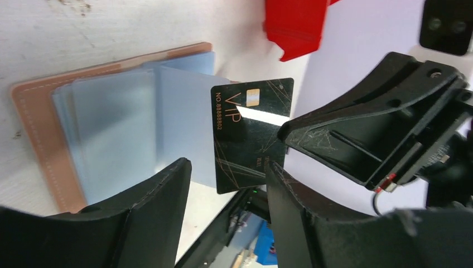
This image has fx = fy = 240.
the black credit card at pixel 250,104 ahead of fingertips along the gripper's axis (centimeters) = 3
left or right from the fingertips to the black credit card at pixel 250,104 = right
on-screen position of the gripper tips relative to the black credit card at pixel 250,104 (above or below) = below
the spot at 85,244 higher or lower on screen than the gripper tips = lower
